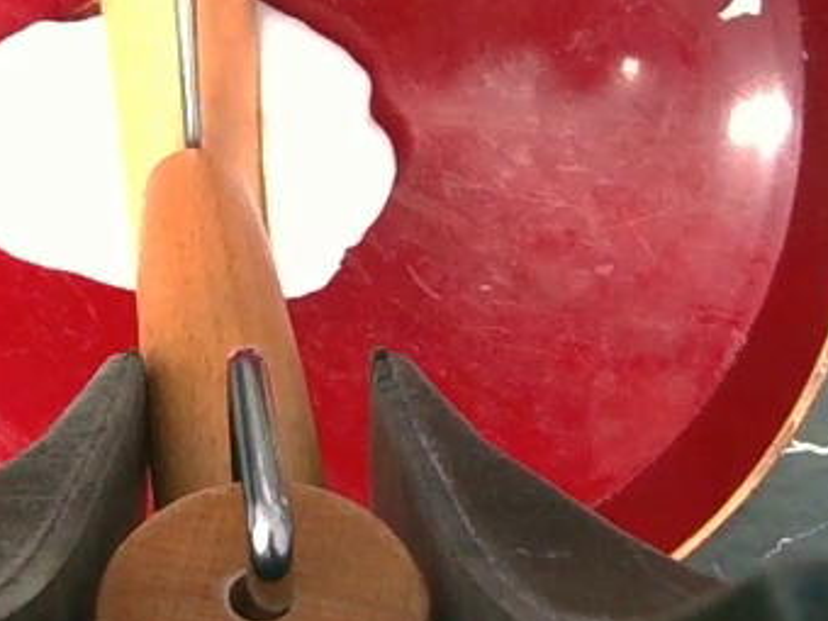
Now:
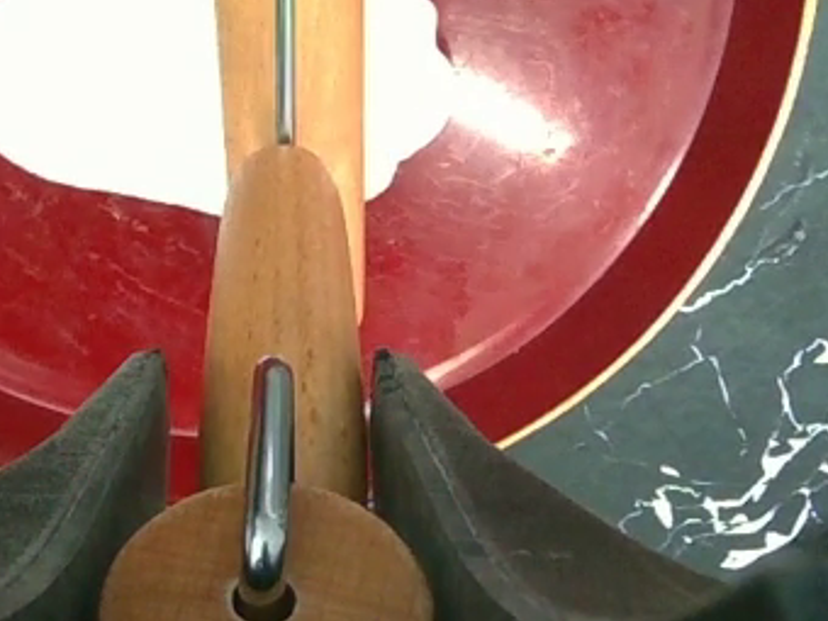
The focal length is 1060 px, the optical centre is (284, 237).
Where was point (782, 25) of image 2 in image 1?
out of view
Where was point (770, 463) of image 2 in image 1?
out of view
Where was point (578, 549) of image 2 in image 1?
on the gripper
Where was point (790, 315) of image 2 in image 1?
out of view
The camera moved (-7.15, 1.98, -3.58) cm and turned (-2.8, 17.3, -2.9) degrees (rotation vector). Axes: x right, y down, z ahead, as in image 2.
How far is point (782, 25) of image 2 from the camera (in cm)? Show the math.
Match in image 1: out of view, so can't triangulate
Depth by eye ≈ 23.8 cm
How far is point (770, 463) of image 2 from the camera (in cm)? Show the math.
Match in image 1: out of view, so can't triangulate
Depth by eye ≈ 32.3 cm
